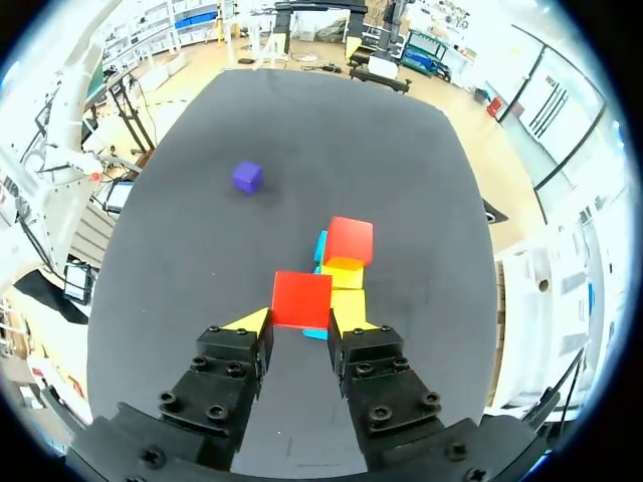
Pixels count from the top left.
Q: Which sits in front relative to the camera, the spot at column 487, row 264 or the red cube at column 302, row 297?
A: The red cube at column 302, row 297 is nearer.
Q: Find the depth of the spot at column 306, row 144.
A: The depth is 33.7 cm.
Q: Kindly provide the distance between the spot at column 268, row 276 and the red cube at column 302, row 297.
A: The distance is about 14.7 cm.
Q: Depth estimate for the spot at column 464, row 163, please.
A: The camera is 37.7 cm from the spot at column 464, row 163.
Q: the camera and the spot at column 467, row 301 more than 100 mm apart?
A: Yes.
